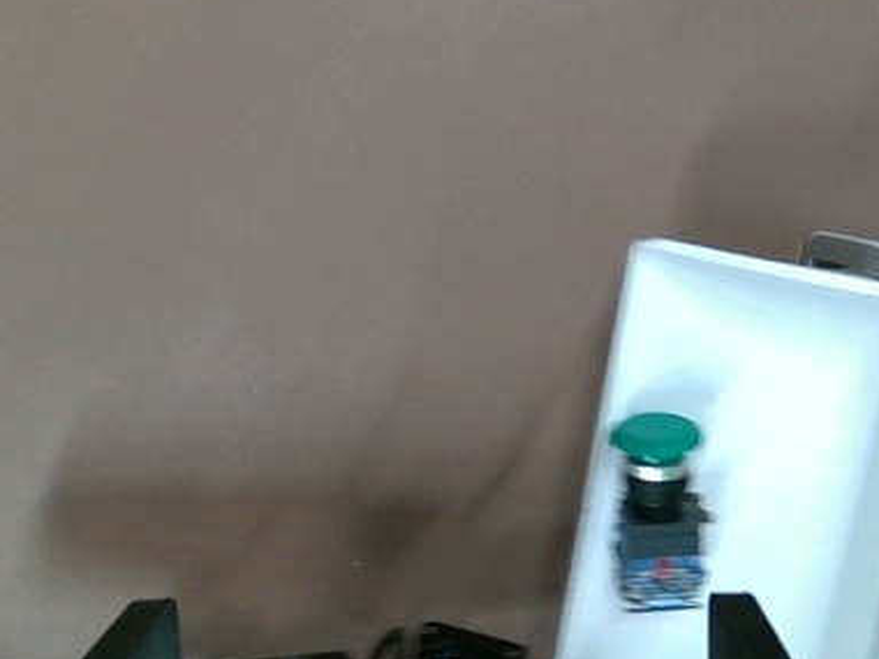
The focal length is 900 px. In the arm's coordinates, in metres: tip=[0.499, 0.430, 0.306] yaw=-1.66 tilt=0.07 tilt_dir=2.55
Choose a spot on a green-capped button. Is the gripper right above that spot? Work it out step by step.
Green-capped button: at (648, 438)
Spot straight below the gripper: (496, 295)
Gap right in the picture ~ 0.069 m
Gap up in the picture ~ -0.051 m
Picture right, in the arm's axes = (cos(yaw), sin(yaw)) = (cos(-1.66), sin(-1.66)) = (-0.089, -0.996)
Picture up, in the arm's axes = (-sin(yaw), cos(yaw)) = (0.996, -0.089)
Move = gap right * picture right + gap up * picture up = 0.069 * (-0.089, -0.996) + (-0.051) * (0.996, -0.089) = (-0.057, -0.064) m
Goal = tip + move = (0.499, 0.430) + (-0.057, -0.064) = (0.442, 0.366) m
Distance to move = sqrt((-0.057)**2 + (-0.064)**2) = 0.086 m
Lined up (within 0.02 m)? 0.086 >= 0.02, so no
